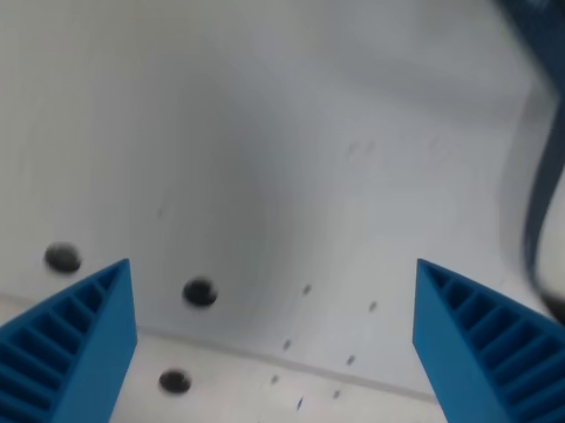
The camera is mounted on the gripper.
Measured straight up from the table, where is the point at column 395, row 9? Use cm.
Its height is 0.0 cm.
